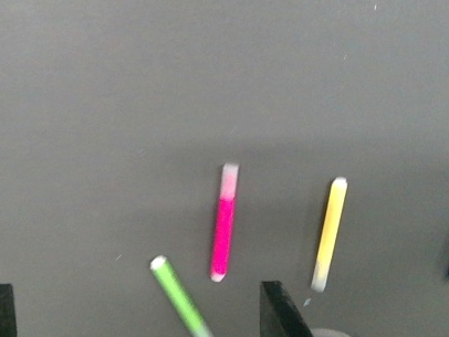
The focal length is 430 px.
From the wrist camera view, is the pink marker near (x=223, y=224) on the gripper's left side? No.
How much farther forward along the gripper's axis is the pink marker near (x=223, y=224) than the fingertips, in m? 0.306 m.
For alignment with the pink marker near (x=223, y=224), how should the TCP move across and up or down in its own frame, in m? Right: 0.074 m, down: 0.048 m.
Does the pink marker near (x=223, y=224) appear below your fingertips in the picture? No.
